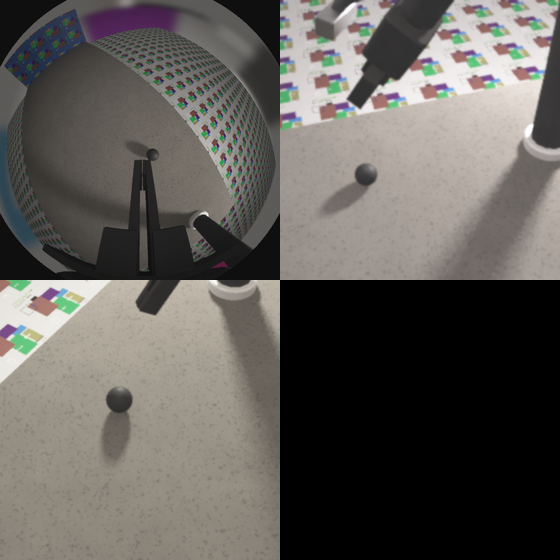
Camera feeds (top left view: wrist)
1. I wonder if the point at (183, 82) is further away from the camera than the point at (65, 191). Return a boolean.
true
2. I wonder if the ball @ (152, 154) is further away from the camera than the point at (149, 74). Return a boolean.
false
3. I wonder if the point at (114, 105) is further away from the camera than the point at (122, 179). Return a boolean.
true
